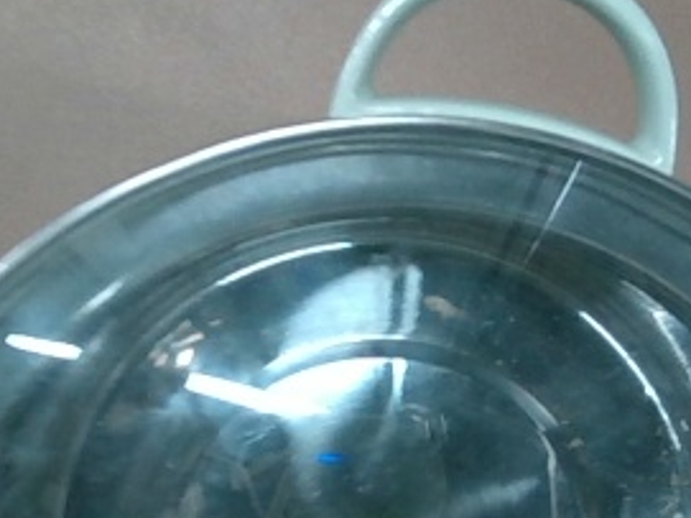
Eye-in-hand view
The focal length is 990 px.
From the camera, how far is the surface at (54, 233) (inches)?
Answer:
around 7.6 inches
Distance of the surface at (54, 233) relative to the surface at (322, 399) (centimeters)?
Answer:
around 9.6 centimeters
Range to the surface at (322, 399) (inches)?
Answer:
around 10.3 inches
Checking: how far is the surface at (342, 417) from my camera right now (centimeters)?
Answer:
around 26.8 centimeters
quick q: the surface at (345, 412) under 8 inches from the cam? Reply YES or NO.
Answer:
NO
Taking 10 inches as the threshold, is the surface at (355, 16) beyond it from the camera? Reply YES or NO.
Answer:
YES
